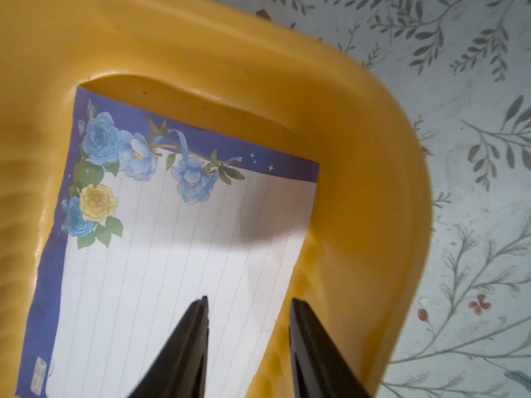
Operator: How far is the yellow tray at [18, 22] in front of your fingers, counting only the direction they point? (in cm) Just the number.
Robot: 3.4
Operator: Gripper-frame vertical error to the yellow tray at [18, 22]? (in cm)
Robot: up 9.0
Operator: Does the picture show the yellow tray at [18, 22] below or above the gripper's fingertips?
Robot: above
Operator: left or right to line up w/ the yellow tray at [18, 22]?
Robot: left
